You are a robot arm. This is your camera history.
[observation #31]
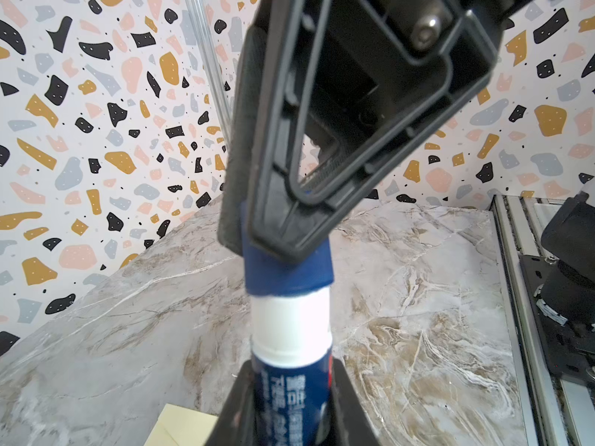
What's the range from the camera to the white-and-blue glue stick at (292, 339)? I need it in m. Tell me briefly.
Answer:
Close to 0.065m.
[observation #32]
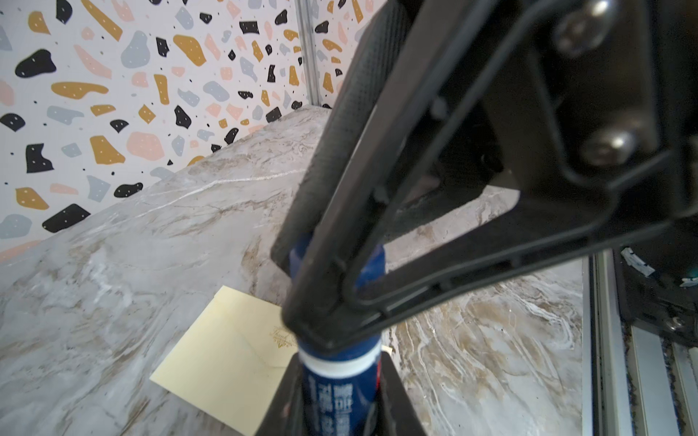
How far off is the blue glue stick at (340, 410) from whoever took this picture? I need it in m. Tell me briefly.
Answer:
Close to 0.068m.
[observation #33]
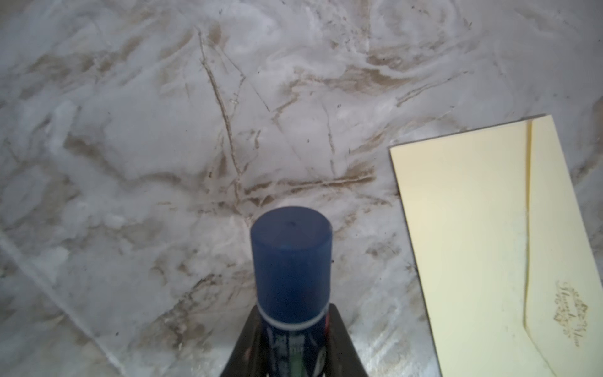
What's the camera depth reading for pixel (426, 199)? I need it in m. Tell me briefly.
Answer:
Roughly 0.128m.
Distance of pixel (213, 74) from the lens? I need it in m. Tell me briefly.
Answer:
The camera is 0.131m from pixel (213, 74).
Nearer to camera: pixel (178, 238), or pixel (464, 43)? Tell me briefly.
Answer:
Pixel (178, 238) is nearer.
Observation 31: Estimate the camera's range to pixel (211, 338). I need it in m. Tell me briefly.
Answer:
About 0.372m.
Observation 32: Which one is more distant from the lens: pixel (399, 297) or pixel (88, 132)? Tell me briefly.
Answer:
Pixel (88, 132) is deeper.
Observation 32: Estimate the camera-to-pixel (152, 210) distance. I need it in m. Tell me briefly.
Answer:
It's 0.437m away.
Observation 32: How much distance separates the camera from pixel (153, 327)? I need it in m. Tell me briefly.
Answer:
It's 0.282m away.
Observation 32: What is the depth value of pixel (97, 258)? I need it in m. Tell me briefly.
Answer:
Depth: 0.364m.
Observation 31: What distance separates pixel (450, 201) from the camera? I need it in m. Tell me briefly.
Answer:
Approximately 0.635m.
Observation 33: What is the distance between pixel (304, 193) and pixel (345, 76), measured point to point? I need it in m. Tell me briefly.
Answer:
Estimated: 0.076m.
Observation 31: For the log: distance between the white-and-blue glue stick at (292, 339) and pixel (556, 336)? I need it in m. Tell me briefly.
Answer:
roughly 0.414m
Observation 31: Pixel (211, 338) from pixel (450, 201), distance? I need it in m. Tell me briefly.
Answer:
Around 0.618m.
